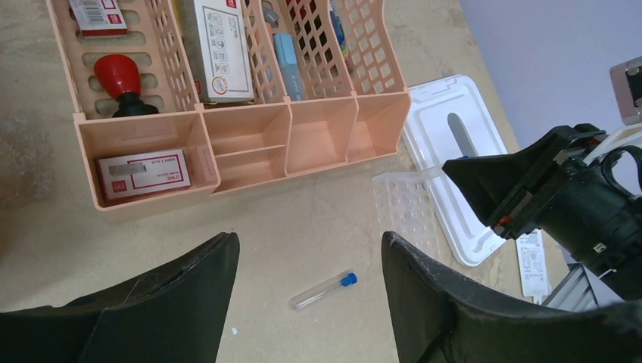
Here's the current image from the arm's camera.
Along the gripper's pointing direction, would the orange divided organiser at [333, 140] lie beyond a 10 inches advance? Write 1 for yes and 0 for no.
0

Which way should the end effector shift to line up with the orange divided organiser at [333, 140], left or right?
right

